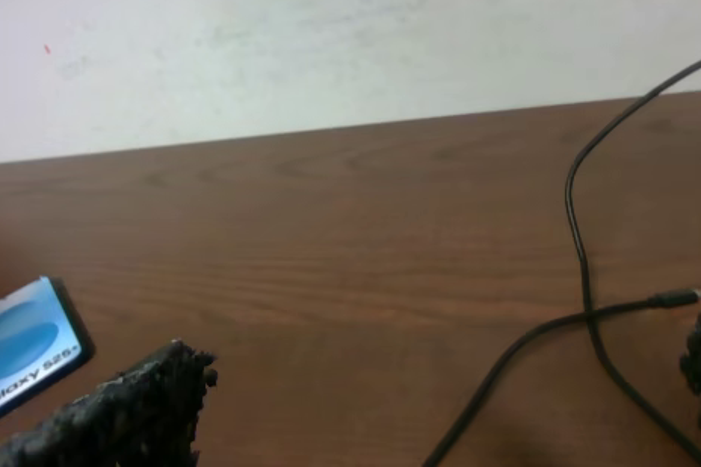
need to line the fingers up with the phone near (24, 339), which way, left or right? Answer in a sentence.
Relative to the end effector, the phone near (24, 339) falls on the left.
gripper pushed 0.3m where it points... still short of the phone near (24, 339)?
No
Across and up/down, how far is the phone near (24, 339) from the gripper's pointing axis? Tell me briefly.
Go 0.316m left and 0.192m down.
